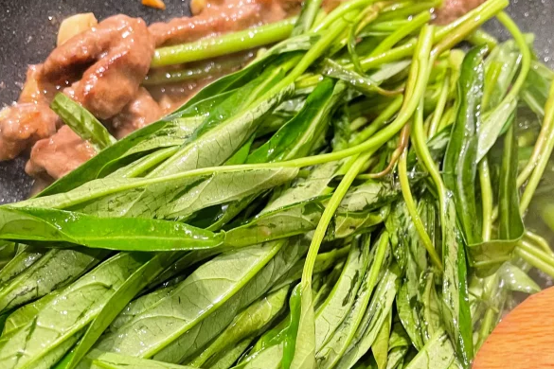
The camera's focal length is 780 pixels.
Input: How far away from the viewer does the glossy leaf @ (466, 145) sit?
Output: 27.9 cm
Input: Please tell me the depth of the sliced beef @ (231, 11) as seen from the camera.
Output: 32.7 cm
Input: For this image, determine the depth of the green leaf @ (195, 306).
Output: 22.7 cm
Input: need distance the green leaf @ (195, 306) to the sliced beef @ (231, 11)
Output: 14.8 cm
